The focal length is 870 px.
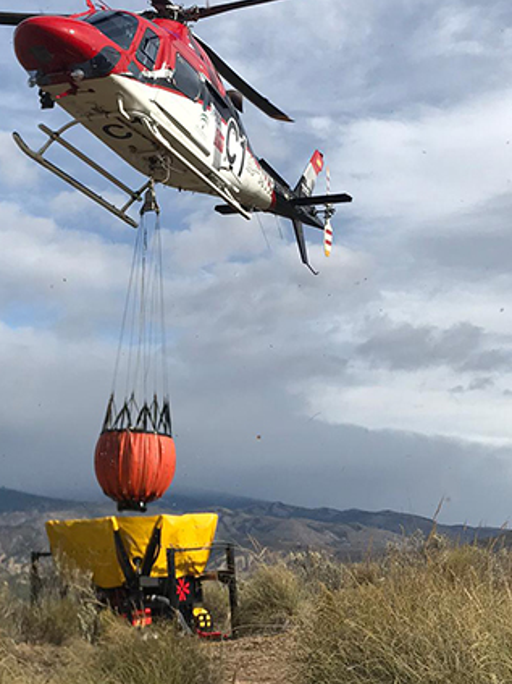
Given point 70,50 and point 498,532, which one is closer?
point 498,532

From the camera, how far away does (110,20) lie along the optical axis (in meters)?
11.0

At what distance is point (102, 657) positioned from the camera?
23.7ft

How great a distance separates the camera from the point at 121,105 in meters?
10.9

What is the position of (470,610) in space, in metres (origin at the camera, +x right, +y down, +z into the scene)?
(1.41, 1.77, 6.14)

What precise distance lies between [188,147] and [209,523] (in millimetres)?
5254

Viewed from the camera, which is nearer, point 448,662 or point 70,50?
point 448,662

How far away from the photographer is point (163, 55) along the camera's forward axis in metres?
11.7

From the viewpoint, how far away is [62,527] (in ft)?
35.2

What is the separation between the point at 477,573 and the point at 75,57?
729cm

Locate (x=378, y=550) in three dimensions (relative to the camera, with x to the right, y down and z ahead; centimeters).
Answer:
(120, 206, 911)

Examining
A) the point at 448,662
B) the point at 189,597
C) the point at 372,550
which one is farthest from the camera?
the point at 189,597

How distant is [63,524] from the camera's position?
10731 mm

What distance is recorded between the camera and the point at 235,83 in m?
15.5

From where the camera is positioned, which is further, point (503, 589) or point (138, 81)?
point (138, 81)

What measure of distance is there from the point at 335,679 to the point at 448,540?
316 cm

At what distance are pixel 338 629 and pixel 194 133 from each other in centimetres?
805

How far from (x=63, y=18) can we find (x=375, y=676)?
8.29 m

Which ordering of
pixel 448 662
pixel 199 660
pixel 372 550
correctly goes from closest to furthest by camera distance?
pixel 448 662
pixel 199 660
pixel 372 550

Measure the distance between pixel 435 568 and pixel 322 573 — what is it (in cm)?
555

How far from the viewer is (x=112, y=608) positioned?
34.3 ft

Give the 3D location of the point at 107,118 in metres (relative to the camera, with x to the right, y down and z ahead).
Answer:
(-1.98, -2.98, 11.22)

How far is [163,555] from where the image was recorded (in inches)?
416
